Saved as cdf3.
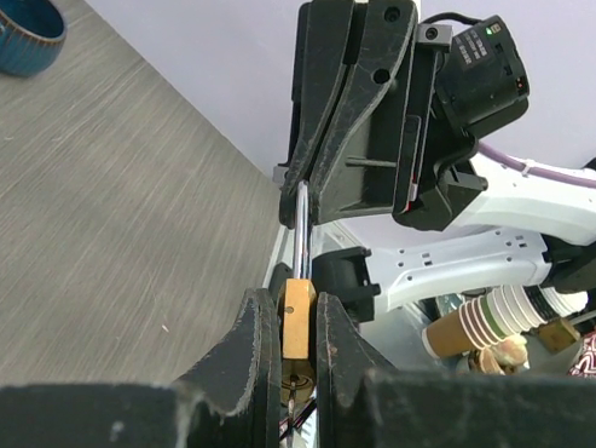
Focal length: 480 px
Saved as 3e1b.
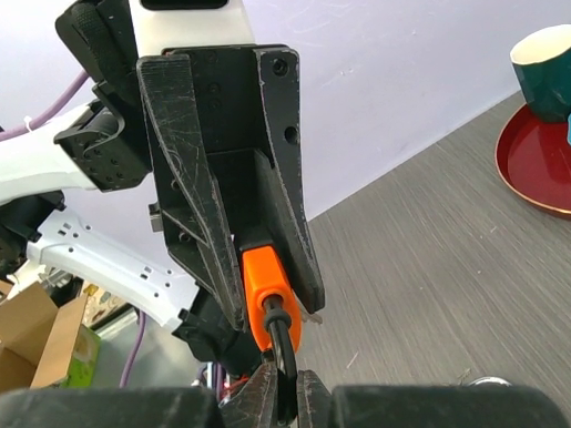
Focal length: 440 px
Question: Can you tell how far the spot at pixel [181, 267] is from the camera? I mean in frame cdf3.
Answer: 53.9 centimeters.

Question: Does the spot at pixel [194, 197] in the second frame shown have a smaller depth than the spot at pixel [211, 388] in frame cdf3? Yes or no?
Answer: No.

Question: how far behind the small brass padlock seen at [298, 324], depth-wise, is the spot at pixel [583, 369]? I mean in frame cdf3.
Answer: 199.1 centimeters.

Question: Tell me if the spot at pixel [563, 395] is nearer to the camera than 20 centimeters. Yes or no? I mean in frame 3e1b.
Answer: No.

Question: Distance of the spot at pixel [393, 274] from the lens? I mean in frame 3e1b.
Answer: 49.8 centimeters.

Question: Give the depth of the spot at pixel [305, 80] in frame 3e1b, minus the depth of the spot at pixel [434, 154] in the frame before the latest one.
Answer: 26.5 centimeters.

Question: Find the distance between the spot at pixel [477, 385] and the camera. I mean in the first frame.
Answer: 3.4 centimeters.

